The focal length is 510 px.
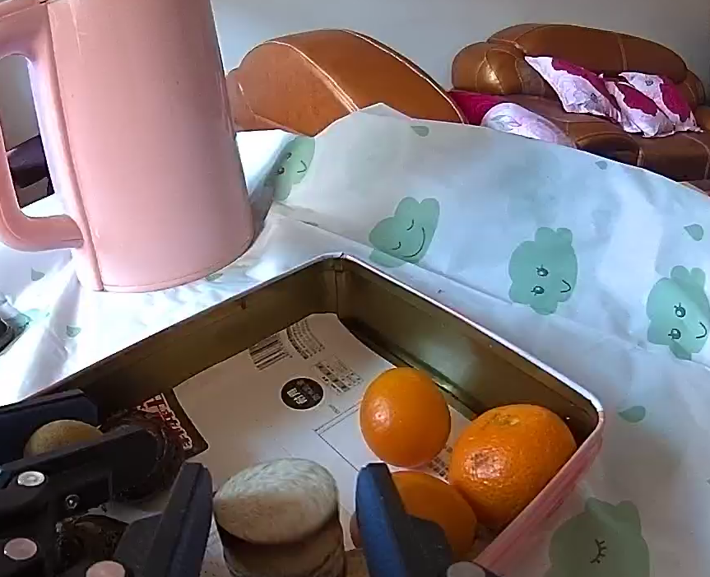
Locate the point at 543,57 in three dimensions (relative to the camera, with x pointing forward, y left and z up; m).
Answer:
(2.257, -0.983, 1.181)

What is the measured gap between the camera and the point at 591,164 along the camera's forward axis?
32.2cm

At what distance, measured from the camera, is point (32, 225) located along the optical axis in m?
0.268

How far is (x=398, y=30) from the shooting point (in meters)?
2.334

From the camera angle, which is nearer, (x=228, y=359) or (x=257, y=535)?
(x=257, y=535)

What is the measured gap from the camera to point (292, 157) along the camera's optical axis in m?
0.393

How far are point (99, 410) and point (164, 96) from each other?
188mm

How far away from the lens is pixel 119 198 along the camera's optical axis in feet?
0.950

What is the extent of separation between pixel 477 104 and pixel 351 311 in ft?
4.203

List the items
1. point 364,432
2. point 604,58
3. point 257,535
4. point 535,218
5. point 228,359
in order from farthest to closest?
point 604,58 > point 535,218 > point 228,359 > point 364,432 > point 257,535

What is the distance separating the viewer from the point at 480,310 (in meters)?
0.288

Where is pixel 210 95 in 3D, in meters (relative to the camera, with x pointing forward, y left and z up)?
(0.301, 0.089, 0.127)

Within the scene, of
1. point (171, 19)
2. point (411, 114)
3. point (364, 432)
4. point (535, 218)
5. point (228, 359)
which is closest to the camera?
point (364, 432)

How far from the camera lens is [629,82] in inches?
94.36

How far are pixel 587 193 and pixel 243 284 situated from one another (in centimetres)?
23.6

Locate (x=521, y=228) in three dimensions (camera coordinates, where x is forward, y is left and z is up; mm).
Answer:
(318, -109, 41)

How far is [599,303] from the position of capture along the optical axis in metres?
0.283

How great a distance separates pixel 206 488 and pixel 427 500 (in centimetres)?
7.2

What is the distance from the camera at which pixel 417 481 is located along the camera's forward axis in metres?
0.151

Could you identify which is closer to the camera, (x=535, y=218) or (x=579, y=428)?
(x=579, y=428)

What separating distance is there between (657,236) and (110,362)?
31.5 centimetres

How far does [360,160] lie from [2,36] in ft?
0.859
